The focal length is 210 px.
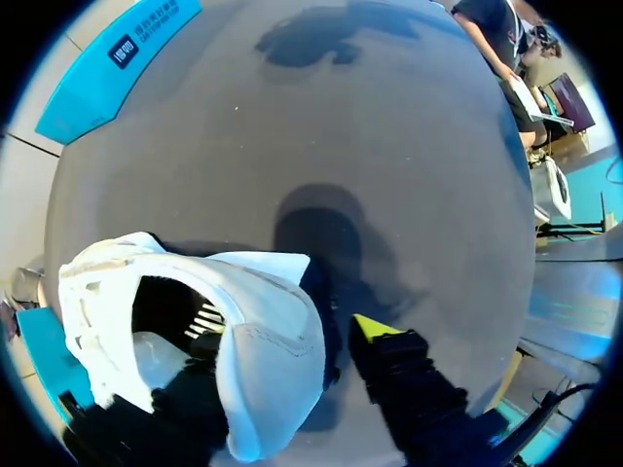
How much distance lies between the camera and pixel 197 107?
16.4 cm

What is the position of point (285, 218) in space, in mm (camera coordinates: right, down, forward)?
(-18, -15, 156)

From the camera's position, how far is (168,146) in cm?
16.1

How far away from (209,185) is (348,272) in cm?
13.6

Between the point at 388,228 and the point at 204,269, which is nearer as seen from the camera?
the point at 204,269

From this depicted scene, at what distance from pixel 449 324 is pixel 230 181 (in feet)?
0.777

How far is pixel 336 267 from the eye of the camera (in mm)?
154

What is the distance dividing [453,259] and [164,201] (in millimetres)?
272

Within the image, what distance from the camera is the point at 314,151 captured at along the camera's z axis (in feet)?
0.524

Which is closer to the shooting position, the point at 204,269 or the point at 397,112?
the point at 204,269

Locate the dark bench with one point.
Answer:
(292,125)

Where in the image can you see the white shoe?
[257,330]

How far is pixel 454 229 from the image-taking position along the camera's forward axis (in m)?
0.155

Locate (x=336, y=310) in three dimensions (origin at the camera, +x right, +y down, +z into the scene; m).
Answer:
(0.020, 0.056, 0.152)

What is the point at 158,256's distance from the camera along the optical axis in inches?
2.93

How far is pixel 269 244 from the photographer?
0.155 m

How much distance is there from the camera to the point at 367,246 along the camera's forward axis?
6.10 inches

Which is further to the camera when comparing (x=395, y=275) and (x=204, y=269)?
(x=395, y=275)

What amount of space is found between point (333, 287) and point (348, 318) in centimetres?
2.9
